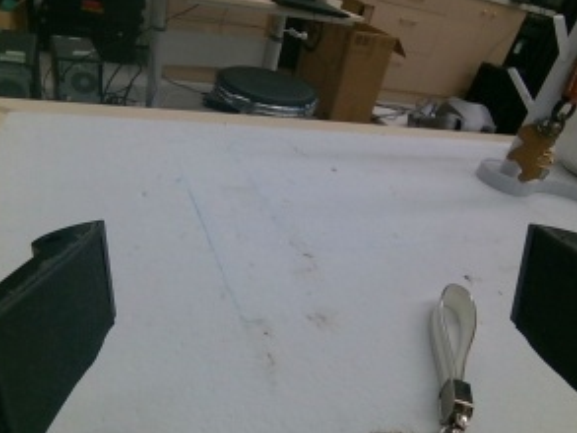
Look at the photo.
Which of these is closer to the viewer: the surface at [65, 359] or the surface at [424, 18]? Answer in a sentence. Between the surface at [65, 359] and the surface at [424, 18], the lens is nearest to the surface at [65, 359].
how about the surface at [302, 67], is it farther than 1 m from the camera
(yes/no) yes
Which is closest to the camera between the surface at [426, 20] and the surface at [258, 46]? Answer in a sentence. For the surface at [426, 20] versus the surface at [258, 46], closer to the camera is the surface at [258, 46].
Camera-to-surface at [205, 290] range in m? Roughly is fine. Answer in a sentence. Measured from the camera, the surface at [205, 290] is 0.2 m away.
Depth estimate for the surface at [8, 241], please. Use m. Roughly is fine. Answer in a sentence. From where the picture was taken, the surface at [8, 241] is about 0.2 m away.
